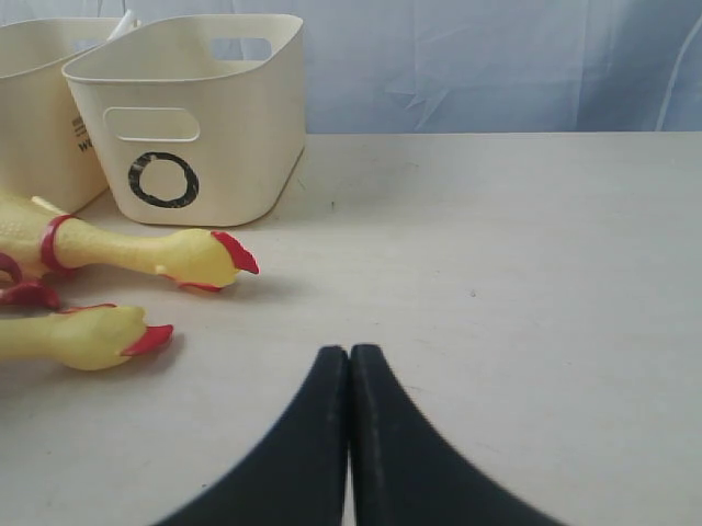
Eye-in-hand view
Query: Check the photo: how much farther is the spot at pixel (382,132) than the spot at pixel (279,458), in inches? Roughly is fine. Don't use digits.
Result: Thirty inches.
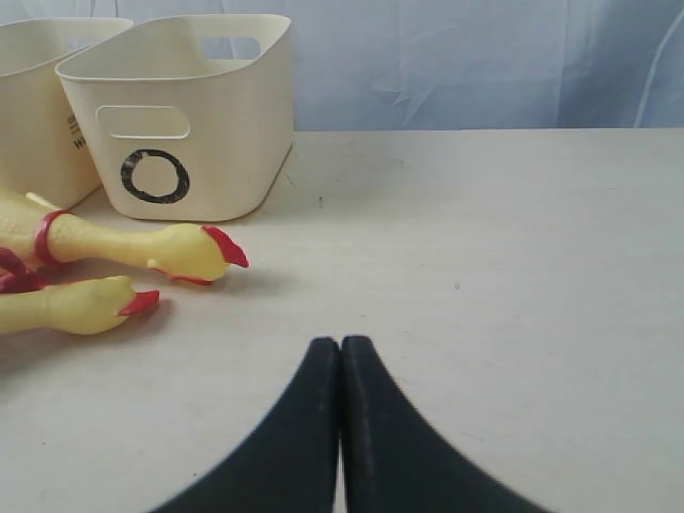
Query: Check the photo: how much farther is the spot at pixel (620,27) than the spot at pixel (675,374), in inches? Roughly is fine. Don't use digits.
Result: Fourteen inches.
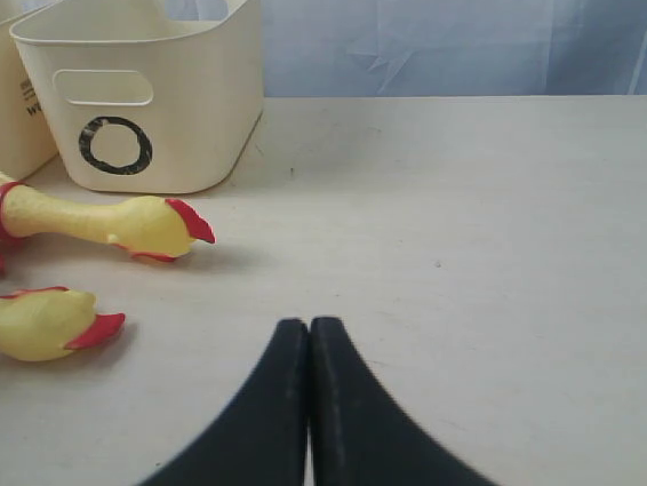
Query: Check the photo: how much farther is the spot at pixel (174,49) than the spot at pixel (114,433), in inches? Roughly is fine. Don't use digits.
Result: Four inches.
